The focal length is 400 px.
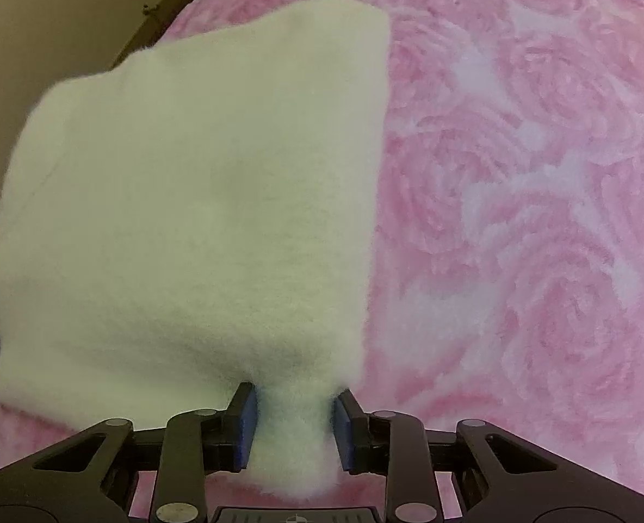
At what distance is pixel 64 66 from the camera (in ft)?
3.19

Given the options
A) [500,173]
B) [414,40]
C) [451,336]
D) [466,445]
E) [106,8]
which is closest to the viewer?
[466,445]

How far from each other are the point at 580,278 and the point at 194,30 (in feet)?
1.30

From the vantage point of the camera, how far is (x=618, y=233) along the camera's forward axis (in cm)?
20.3

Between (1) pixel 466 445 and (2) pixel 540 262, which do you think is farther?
(2) pixel 540 262

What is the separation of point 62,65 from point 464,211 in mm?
1286

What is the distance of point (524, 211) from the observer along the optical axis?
218 mm

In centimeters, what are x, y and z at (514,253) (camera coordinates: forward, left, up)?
(20.9, -10.7, 0.7)

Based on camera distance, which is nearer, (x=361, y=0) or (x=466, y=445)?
(x=466, y=445)

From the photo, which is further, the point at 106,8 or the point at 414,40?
the point at 106,8

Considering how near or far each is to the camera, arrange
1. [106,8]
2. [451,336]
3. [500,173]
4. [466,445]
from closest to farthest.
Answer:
[466,445] → [451,336] → [500,173] → [106,8]

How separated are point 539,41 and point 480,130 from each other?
142 millimetres

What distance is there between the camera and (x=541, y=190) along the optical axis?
0.729 feet

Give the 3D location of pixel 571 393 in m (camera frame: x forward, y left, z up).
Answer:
(0.172, -0.129, -0.064)

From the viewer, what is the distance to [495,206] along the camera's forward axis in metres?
0.22

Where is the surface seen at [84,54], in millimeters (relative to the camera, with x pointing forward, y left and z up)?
(1037, 753, 700)

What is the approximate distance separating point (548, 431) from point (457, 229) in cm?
11.9

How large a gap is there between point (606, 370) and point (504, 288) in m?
0.07

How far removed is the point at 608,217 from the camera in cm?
20.8

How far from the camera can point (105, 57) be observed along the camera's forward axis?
44.75 inches

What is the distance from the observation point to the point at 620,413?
161 mm

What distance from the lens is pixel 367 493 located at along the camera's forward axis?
0.473 feet

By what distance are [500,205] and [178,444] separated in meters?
0.21
